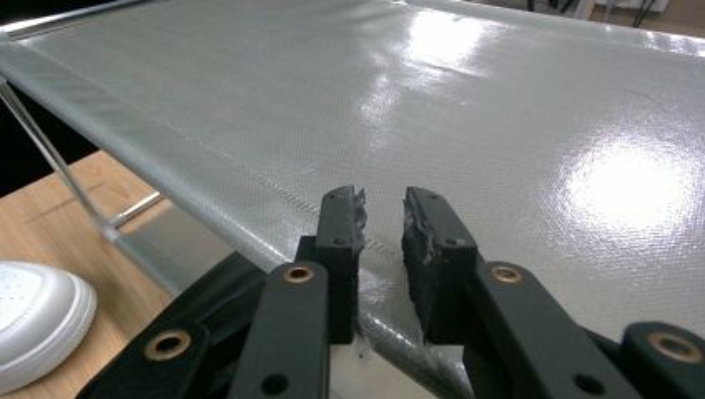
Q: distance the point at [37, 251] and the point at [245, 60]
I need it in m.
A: Approx. 0.326 m
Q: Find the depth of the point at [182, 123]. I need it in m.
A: Approx. 0.169 m
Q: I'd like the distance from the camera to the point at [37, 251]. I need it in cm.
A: Approx. 37.0 cm
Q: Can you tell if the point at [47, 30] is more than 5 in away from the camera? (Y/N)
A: Y
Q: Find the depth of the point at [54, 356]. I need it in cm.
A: Approx. 26.8 cm
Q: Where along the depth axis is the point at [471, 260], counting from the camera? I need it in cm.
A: Approx. 7.1 cm
